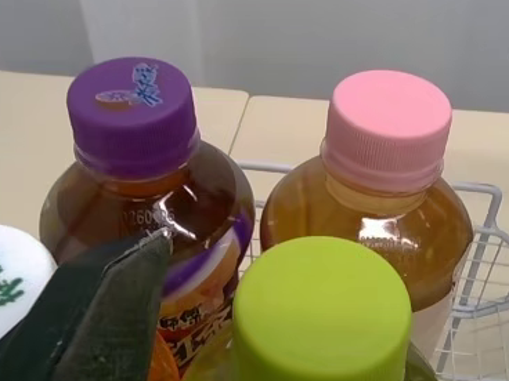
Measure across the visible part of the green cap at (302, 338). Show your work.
Real size ~ 2.6 cm
Endpoints: (233, 338), (410, 338)
Size in pixels = 410 - 233 = 177 px
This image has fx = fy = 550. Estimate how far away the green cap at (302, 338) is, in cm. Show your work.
Distance = focal length * real size / size in pixels = 550 * 2.6 / 177 = 8.1 cm
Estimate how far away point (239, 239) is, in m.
0.155
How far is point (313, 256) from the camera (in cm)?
8.9
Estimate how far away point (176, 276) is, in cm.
14.3
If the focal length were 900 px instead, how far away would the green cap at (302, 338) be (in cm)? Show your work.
Distance = focal length * real size / size in pixels = 900 * 2.6 / 177 = 13.2 cm
